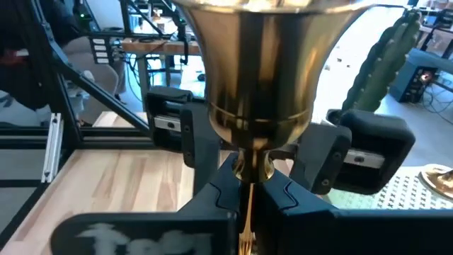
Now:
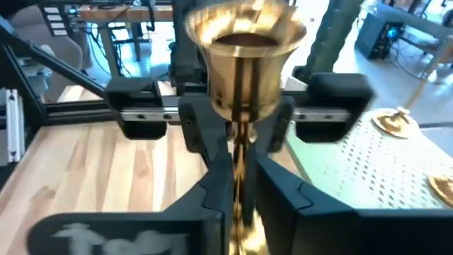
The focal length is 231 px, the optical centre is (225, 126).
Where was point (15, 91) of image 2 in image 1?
[59, 114]
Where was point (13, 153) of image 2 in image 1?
[47, 174]
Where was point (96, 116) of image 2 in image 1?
[127, 143]
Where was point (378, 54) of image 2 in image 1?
[410, 98]
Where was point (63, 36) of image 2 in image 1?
[104, 64]
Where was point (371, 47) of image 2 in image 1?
[402, 91]
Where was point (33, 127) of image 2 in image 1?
[68, 150]
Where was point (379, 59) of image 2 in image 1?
[411, 103]
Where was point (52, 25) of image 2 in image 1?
[96, 54]
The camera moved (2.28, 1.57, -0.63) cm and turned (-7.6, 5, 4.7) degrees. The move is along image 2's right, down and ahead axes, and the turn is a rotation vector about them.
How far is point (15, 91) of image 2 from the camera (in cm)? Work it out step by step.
Match in image 1: (59, 114)
Lens distortion: small
Corrected for the turn = (59, 114) rotated by (7.6, -5, -4.7) degrees = (22, 97)
Disparity in x = 22 − 15 = 7 px, too small to triangulate
Depth ≈ 49.2 cm
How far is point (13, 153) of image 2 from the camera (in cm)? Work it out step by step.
Match in image 1: (47, 174)
Lens distortion: small
Corrected for the turn = (47, 174) rotated by (7.6, -5, -4.7) degrees = (21, 161)
Disparity in x = 21 − 13 = 8 px, too small to triangulate
Depth ≈ 48.2 cm
